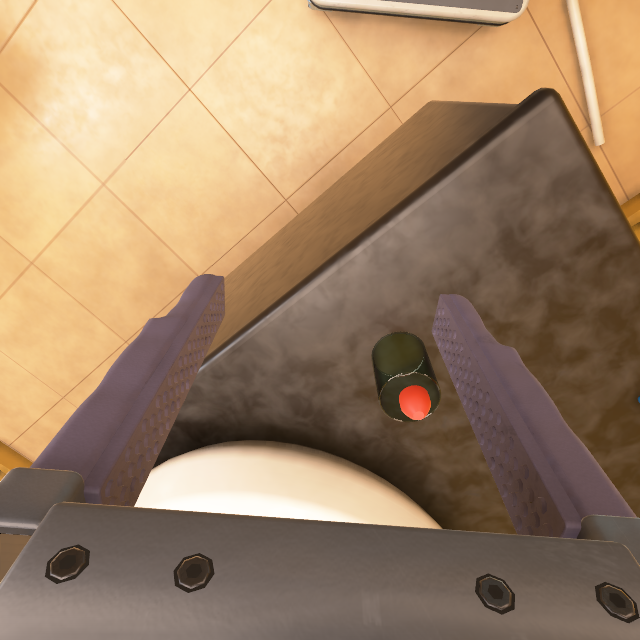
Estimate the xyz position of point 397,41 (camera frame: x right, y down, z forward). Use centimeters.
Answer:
(23.1, -83.1, 130.0)

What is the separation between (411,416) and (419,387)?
0.04 metres

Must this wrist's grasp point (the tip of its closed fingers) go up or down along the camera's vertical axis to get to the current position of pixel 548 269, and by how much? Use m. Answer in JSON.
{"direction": "up", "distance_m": 0.055}

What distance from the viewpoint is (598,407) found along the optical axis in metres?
0.62

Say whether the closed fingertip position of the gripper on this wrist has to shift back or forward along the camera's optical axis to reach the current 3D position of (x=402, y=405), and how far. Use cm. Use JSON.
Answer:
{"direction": "forward", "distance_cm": 31.6}

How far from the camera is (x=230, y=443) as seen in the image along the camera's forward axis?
62.5 cm

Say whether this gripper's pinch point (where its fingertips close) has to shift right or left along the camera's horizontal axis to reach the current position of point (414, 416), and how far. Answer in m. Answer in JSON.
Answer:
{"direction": "right", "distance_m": 0.098}

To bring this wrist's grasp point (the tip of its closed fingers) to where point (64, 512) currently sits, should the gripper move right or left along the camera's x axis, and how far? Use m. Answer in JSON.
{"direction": "left", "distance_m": 0.038}

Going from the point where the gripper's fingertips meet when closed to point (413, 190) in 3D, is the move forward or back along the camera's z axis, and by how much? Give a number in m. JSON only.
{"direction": "forward", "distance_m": 0.334}

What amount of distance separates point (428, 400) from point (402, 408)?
0.03 metres

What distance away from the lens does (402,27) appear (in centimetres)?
128.4

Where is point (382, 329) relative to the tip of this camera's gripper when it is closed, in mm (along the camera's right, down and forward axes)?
(77, 18, 401)

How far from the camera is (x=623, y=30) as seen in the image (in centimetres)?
127.4

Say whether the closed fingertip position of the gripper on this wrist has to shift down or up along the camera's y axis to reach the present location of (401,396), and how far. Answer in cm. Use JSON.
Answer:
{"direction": "down", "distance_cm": 9.2}

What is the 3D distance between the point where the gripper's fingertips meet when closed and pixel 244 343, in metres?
0.43

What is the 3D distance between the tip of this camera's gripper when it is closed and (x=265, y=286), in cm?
56.8

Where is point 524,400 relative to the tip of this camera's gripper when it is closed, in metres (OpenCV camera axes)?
(0.046, 0.026, -0.062)

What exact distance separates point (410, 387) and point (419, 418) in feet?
0.12

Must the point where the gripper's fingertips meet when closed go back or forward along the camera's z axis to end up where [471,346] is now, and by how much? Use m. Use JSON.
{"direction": "back", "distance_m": 0.038}

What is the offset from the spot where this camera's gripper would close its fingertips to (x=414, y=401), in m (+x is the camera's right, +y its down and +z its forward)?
(0.099, 0.095, 0.306)
